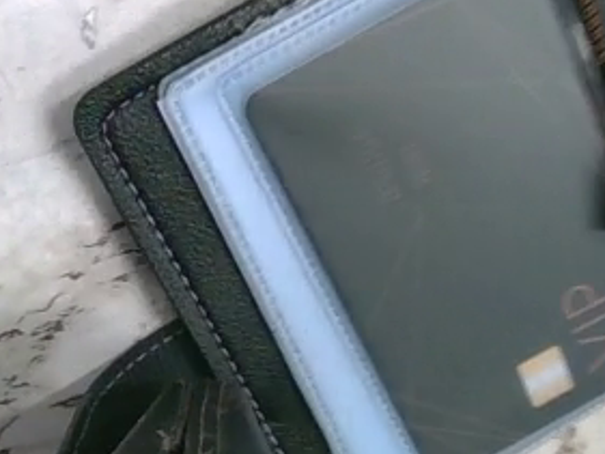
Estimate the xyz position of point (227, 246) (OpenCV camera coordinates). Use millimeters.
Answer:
(-12, 3, 150)

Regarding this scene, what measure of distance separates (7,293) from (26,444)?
0.083ft

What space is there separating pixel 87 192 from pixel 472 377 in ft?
0.254

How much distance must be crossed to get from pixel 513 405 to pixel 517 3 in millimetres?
73

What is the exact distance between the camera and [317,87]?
14.8cm

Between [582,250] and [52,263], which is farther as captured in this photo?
[582,250]

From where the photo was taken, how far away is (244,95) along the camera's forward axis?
144 millimetres

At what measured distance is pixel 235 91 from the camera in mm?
143

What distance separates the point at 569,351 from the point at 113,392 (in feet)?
0.281

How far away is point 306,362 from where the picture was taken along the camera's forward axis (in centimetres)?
15.8

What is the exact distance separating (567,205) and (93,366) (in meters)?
0.087

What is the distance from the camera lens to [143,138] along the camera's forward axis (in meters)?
0.141

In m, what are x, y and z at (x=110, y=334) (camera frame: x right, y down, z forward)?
(-0.032, 0.018, 0.151)

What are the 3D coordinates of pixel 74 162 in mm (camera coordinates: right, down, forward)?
(-35, -10, 143)

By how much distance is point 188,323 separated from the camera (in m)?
0.153

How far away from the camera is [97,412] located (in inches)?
5.82

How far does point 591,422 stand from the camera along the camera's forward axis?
215 mm

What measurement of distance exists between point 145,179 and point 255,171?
17 millimetres

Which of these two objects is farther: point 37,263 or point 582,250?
point 582,250

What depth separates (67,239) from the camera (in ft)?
0.474
